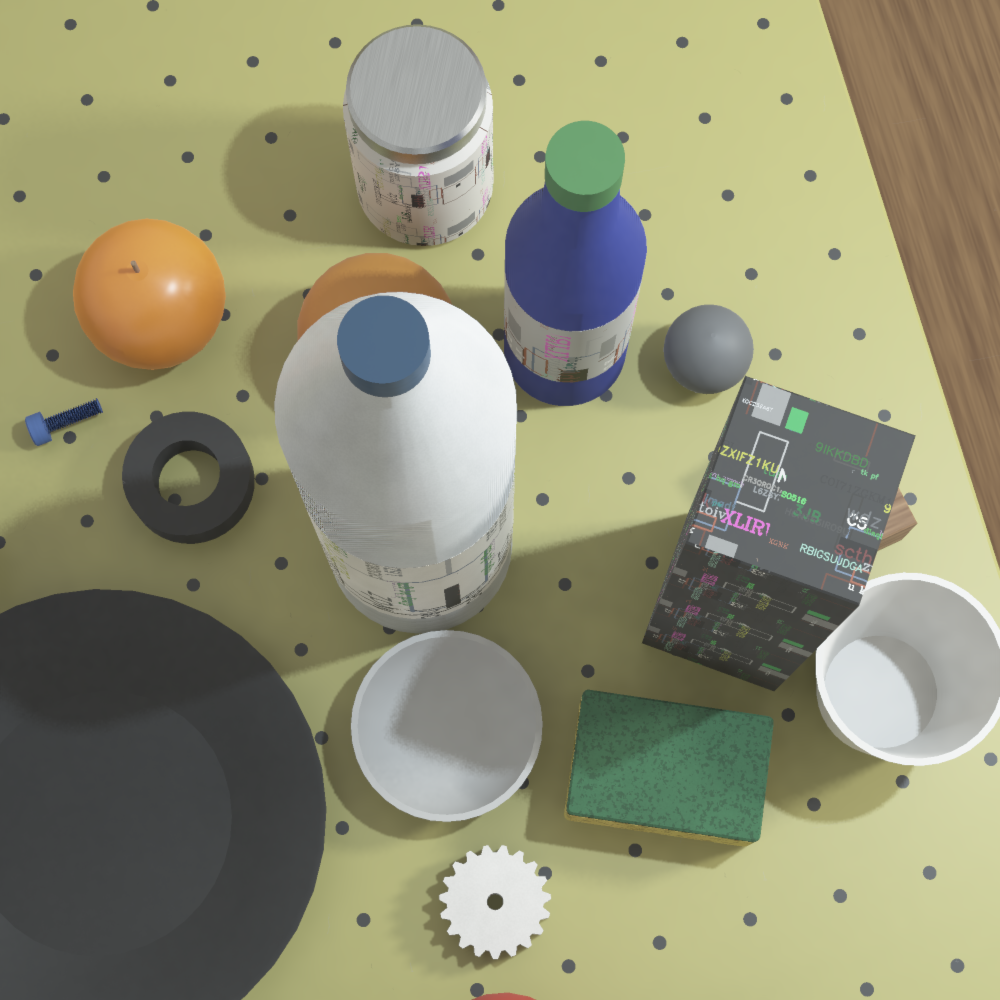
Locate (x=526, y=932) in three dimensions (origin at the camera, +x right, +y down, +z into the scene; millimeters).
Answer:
(12, 194, 879)

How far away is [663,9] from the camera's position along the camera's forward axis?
1002mm

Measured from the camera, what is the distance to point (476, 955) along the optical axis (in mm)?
877

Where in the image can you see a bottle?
[404,456]

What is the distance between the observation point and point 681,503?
0.942 m

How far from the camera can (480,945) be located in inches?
34.56

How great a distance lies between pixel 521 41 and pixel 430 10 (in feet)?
0.163

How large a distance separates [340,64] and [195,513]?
247mm

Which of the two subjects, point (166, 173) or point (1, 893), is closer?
point (1, 893)

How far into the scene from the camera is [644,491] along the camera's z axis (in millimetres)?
943

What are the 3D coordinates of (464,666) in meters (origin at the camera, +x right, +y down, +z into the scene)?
(-0.017, 0.078, 0.913)

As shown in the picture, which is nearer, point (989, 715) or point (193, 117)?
point (989, 715)

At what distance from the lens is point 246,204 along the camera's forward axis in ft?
3.206

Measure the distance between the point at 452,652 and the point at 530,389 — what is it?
0.134 metres

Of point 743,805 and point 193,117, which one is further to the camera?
point 193,117

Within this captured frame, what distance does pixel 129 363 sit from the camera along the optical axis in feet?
3.026

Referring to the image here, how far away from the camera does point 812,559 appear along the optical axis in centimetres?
70.6

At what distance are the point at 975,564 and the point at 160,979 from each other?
42.6 centimetres

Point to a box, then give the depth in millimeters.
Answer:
[778,535], 708 millimeters
